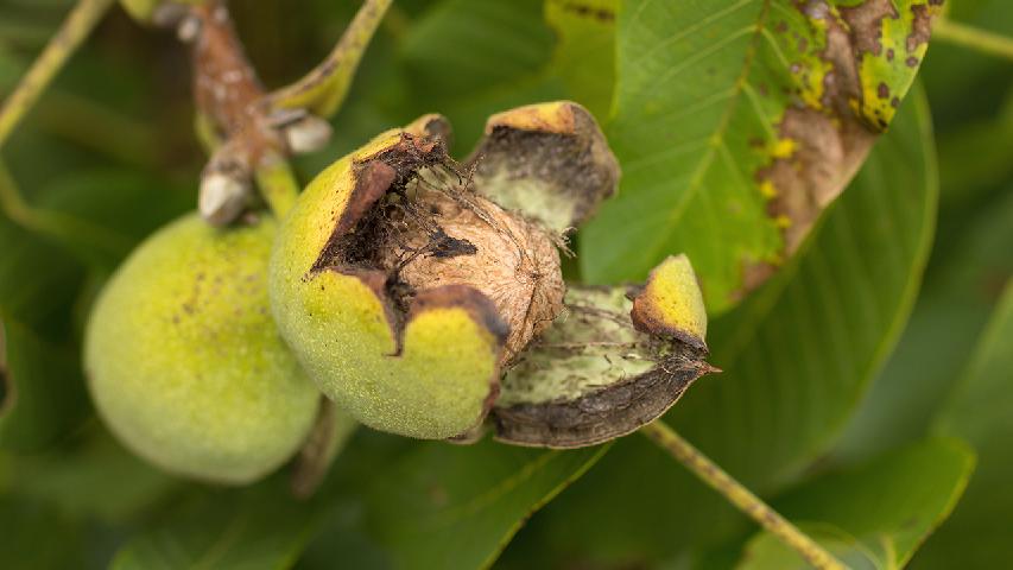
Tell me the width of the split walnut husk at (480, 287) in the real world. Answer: 5.5 centimeters.
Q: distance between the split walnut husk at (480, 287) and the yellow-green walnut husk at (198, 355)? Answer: 6.8 centimeters.
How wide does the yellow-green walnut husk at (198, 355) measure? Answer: 4.8 centimeters.
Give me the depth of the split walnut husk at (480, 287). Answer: 26.5 centimeters.
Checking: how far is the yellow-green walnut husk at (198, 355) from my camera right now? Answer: 30.8 centimeters.
